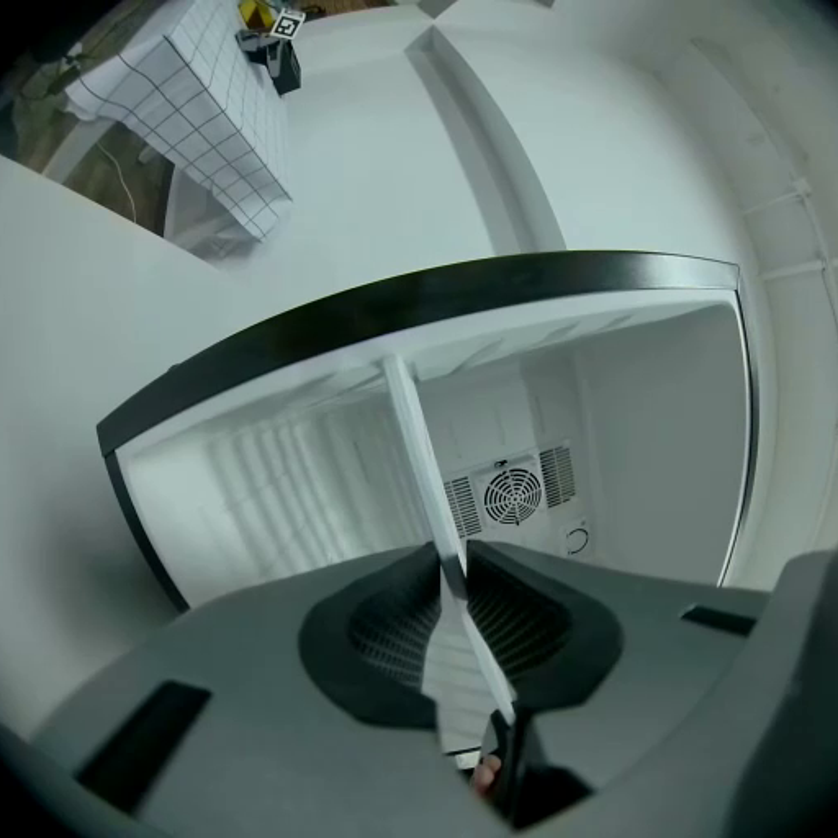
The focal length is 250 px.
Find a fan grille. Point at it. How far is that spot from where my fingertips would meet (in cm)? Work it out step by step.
Where the fingertips would meet: pixel (466, 536), depth: about 11.0 cm
Fan grille: pixel (509, 491), depth: about 32.8 cm
Ahead = object depth - fingertip depth = 32.8 - 11.0 = 21.8 cm
Right of the fingertips: about 7.5 cm
Down from the fingertips: about 4.3 cm
Distance = sqrt(ahead^2 + right^2 + down^2) = sqrt(21.8^2 + 7.5^2 + 4.3^2) = 23.5 cm
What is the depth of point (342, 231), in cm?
61.2
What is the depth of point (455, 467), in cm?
31.8
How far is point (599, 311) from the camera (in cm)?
9.6
